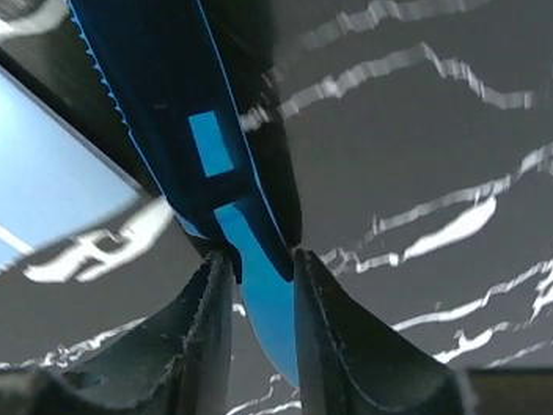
depth at pixel (456, 194): 15.1 cm
depth of pixel (222, 236): 13.7 cm
depth of pixel (462, 137): 13.7 cm
closer: pixel (358, 412) or pixel (390, 274): Pixel (358, 412)
estimated depth of pixel (423, 269): 17.3 cm
lens-to-pixel (384, 22) distance: 11.0 cm
direct distance pixel (456, 194)–pixel (358, 412): 9.2 cm
